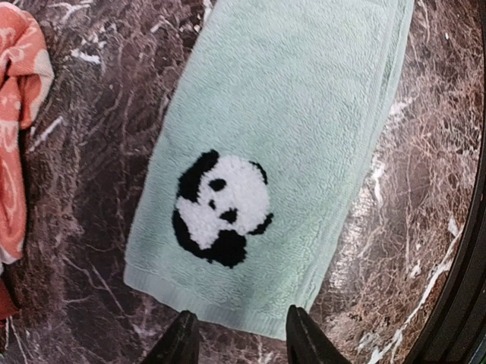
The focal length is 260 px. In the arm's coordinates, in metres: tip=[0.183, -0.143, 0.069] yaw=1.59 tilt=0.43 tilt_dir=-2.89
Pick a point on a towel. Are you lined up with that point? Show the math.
Towel: pixel (277, 113)
Spot straight below the gripper: (252, 270)
Gap right in the picture ~ 0.016 m
Gap up in the picture ~ 0.096 m
Picture right, in the arm's axes = (cos(yaw), sin(yaw)) = (cos(1.59), sin(1.59)) = (-0.019, 1.000)
Picture up, in the arm's axes = (-sin(yaw), cos(yaw)) = (-1.000, -0.019)
Move = gap right * picture right + gap up * picture up = 0.016 * (-0.019, 1.000) + 0.096 * (-1.000, -0.019) = (-0.096, 0.014) m
Goal = tip + move = (0.183, -0.143) + (-0.096, 0.014) = (0.087, -0.129) m
Length of the move = sqrt((-0.096)**2 + 0.014**2) = 0.097 m
Lined up (within 0.02 m)? 0.097 >= 0.02, so no
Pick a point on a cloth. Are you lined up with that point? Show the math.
Cloth: pixel (26, 71)
Spot straight below the gripper: (252, 270)
Gap right in the picture ~ -0.178 m
Gap up in the picture ~ 0.148 m
Picture right, in the arm's axes = (cos(yaw), sin(yaw)) = (cos(1.59), sin(1.59)) = (-0.019, 1.000)
Picture up, in the arm's axes = (-sin(yaw), cos(yaw)) = (-1.000, -0.019)
Move = gap right * picture right + gap up * picture up = -0.178 * (-0.019, 1.000) + 0.148 * (-1.000, -0.019) = (-0.145, -0.181) m
Goal = tip + move = (0.183, -0.143) + (-0.145, -0.181) = (0.038, -0.324) m
Length of the move = sqrt((-0.145)**2 + (-0.181)**2) = 0.232 m
Lined up (within 0.02 m)? 0.232 >= 0.02, so no
